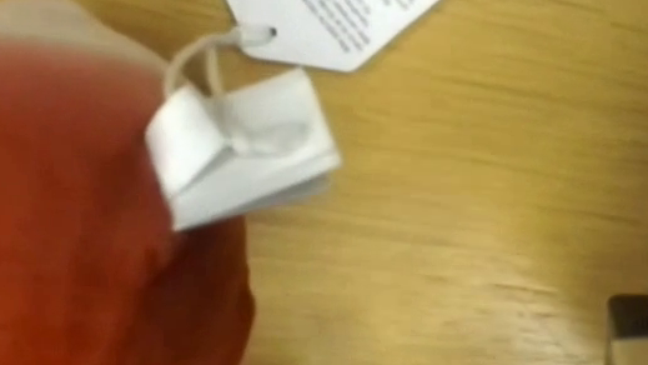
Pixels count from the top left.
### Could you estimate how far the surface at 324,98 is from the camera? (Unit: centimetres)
20.1

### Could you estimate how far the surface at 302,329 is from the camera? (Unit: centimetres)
21.8

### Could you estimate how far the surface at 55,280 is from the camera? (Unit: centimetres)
13.7

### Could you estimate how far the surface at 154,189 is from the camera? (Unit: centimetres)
14.3

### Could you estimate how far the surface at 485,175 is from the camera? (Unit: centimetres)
20.7

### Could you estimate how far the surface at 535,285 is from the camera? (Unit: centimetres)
21.6

